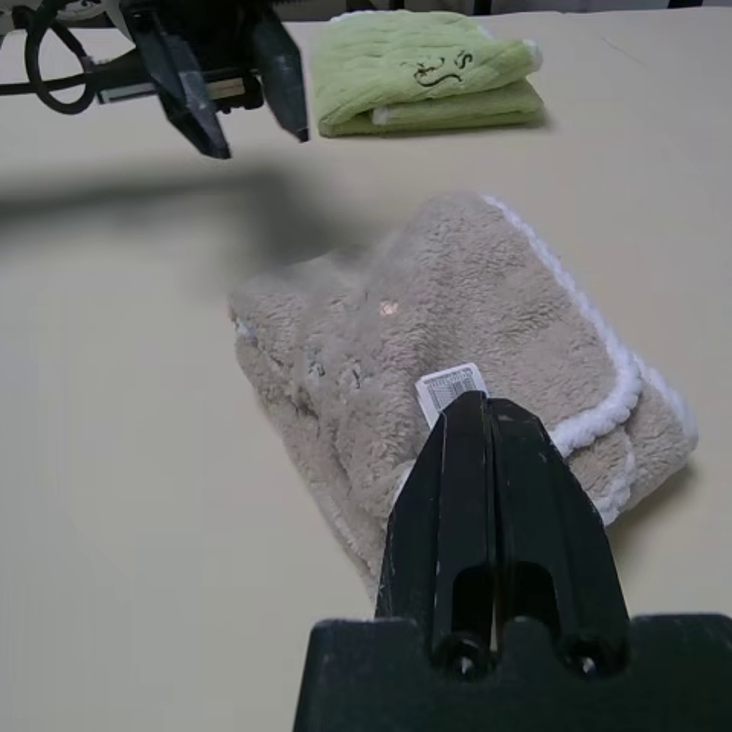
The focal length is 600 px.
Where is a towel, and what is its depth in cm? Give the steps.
Pixel: (392, 72)
Endpoints: (313, 76), (540, 62)
Span in the image = sqrt((540 - 313)^2 + (76 - 62)^2) = 227 px
True span: about 17.7 cm
Distance = focal length * true span / span in the image = 600 * 17.7 / 227 = 46.8 cm
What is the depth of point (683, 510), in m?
0.226
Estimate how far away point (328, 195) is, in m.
0.373
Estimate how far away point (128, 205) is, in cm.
34.9
